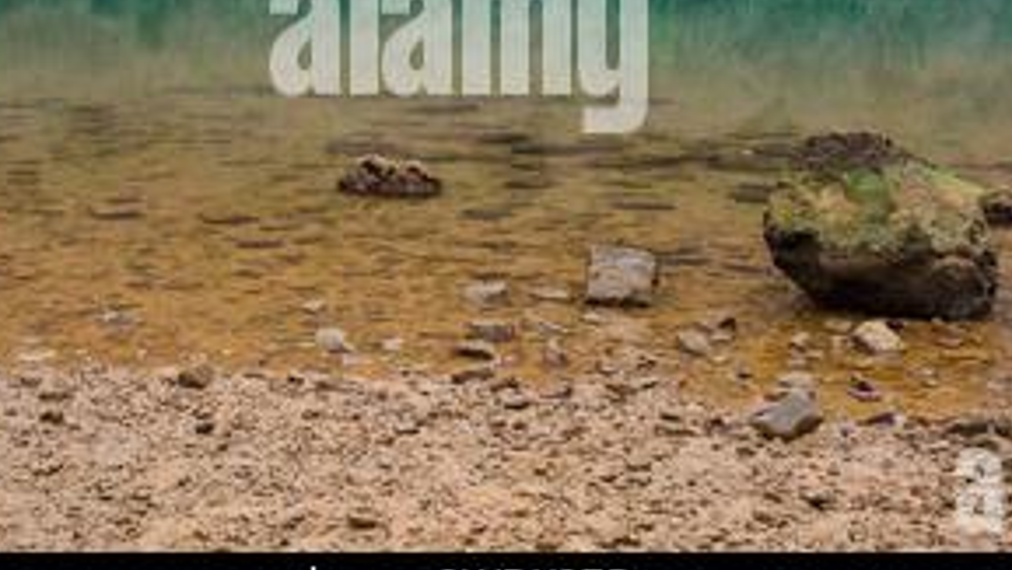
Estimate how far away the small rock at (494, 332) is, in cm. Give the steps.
Endpoints: (465, 331), (516, 331)
Real span ≈ 34.8 cm
Span in pixels = 516 - 465 = 51 px
Focal length ≈ 1580 px
Depth = focal length * real span / span in pixels = 1580 * 34.8 / 51 = 1078.1 cm
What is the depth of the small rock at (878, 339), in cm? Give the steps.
Endpoints: (851, 337), (902, 337)
Real span ≈ 34.4 cm
Span in pixels = 902 - 851 = 51 px
Depth = focal length * real span / span in pixels = 1580 * 34.4 / 51 = 1065.7 cm
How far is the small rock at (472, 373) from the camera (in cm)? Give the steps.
Endpoints: (449, 377), (494, 370)
Real span ≈ 28.8 cm
Span in pixels = sqrt((494 - 449)^2 + (377 - 370)^2) = 46 px
Depth = focal length * real span / span in pixels = 1580 * 28.8 / 46 = 989.2 cm
